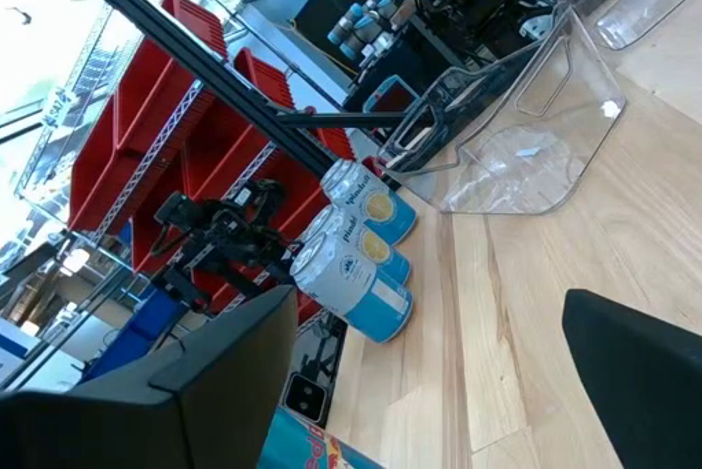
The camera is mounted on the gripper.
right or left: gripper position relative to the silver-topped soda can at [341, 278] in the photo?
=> right
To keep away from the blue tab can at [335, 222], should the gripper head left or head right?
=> right
